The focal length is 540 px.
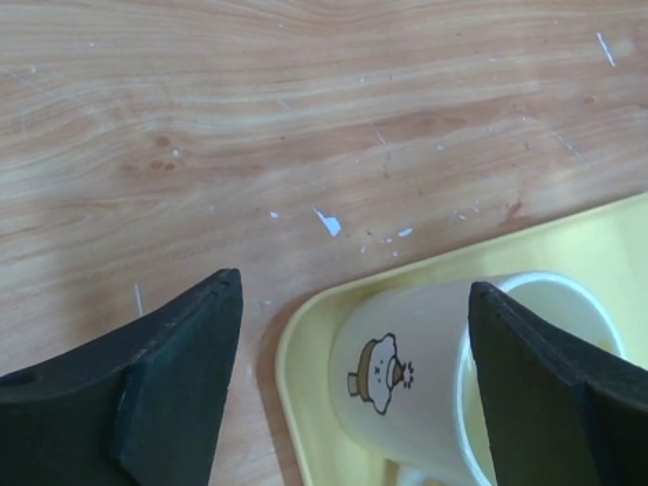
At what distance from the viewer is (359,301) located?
25.5 centimetres

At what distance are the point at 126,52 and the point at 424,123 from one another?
15.2 cm

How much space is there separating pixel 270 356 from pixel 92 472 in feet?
0.56

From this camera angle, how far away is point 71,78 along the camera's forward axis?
22.4 cm

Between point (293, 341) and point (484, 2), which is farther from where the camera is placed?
point (484, 2)

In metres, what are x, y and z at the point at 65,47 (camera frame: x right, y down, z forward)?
(-0.108, -0.081, 0.224)

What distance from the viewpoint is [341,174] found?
0.27 m

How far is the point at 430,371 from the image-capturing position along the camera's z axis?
0.561 ft

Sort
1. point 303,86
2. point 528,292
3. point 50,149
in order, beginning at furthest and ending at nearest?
point 303,86 > point 50,149 > point 528,292

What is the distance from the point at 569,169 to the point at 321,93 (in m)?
0.17

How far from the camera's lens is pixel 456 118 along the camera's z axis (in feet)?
0.98

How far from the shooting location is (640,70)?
370mm

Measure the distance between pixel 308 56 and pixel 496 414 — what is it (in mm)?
206

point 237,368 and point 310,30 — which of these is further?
point 310,30

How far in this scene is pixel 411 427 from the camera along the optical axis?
0.596 ft

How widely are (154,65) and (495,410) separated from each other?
7.92 inches

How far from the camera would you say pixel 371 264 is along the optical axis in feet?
0.87

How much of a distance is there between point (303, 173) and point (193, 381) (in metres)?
0.16

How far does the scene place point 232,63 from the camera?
251 millimetres

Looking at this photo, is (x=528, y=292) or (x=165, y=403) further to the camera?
(x=528, y=292)

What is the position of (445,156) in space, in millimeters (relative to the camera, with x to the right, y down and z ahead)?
(68, -48, 292)

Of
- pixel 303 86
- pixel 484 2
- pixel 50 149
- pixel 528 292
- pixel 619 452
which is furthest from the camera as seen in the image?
pixel 484 2

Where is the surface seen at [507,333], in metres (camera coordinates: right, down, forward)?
(0.038, 0.019, 0.109)
